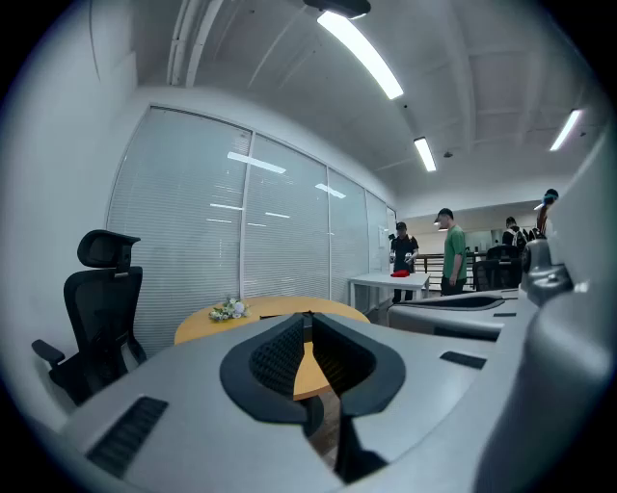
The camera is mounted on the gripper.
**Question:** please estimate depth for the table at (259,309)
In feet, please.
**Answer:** Maybe 2.9 ft.

